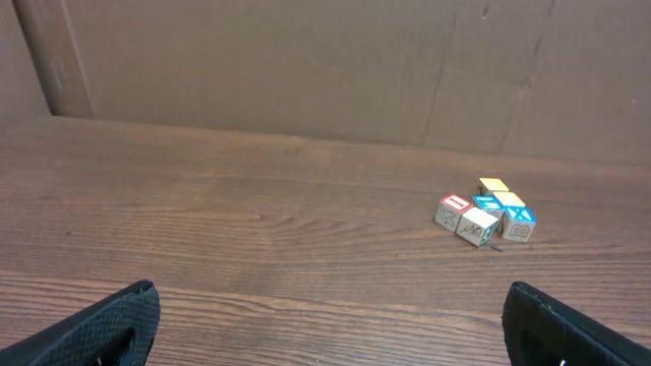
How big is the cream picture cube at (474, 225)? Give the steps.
True size: about 3.7 cm
Edges: (461, 218), (491, 234)
Size in the image = sqrt((491 - 461)^2 + (234 - 218)^2) = 34 px
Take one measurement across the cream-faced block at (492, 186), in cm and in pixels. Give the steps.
True size: about 3.8 cm
Edges: (478, 186), (507, 186)
Size in the image = 507 - 478 = 29 px
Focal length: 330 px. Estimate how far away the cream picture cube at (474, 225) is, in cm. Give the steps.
Depth = focal length * true size / size in the image = 330 * 3.7 / 34 = 35.9 cm
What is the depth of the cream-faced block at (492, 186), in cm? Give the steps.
Depth = focal length * true size / size in the image = 330 * 3.8 / 29 = 43.2 cm
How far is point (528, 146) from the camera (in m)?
0.61
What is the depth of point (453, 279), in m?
0.34
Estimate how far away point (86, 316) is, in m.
0.07
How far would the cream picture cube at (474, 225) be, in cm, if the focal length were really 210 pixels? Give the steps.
Depth = focal length * true size / size in the image = 210 * 3.7 / 34 = 22.9 cm
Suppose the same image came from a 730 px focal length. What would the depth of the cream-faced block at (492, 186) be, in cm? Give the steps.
Depth = focal length * true size / size in the image = 730 * 3.8 / 29 = 95.7 cm
